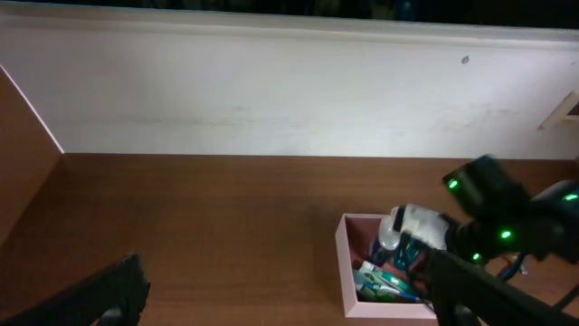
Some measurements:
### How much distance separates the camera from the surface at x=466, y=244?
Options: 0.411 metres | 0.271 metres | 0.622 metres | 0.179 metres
0.411 metres

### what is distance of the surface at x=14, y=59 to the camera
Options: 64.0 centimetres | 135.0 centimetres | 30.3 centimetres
64.0 centimetres

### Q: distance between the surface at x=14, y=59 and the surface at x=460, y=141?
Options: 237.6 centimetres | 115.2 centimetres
115.2 centimetres

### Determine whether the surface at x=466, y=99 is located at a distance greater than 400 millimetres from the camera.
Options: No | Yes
Yes

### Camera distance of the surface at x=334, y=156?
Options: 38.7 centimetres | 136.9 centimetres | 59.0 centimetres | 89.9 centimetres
89.9 centimetres

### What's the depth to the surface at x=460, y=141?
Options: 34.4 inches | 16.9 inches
34.4 inches

